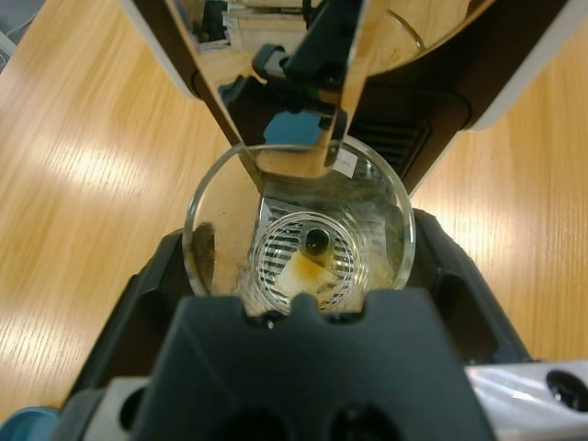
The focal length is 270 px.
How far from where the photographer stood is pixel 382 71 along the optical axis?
6.8 cm

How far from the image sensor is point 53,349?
193mm

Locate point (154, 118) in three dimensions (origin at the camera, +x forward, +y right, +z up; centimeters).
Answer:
(23.5, -12.6, 10.3)

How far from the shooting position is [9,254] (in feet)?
0.706

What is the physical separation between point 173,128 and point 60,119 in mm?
114

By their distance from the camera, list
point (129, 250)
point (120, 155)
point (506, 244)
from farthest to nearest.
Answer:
point (120, 155), point (129, 250), point (506, 244)

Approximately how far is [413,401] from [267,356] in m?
0.024

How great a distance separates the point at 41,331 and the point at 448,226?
30.4 cm

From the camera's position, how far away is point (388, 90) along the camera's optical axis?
0.243ft

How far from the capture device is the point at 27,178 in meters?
0.232

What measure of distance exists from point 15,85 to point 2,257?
7.25 inches

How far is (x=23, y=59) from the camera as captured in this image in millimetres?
273

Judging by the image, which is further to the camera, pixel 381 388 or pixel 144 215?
pixel 144 215

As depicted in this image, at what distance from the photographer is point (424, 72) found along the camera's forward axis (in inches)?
2.59

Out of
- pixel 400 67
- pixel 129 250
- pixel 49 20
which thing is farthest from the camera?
pixel 49 20

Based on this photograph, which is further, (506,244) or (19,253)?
(19,253)

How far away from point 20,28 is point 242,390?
2.332m

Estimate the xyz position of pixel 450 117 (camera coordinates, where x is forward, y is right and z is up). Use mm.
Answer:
(78, 43, 35)

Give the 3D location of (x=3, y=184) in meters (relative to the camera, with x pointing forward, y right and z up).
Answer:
(0.234, -0.264, 0.048)

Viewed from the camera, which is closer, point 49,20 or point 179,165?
point 179,165

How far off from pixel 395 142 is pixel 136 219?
200 mm

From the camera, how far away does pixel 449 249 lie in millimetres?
88

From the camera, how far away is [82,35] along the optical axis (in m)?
0.272
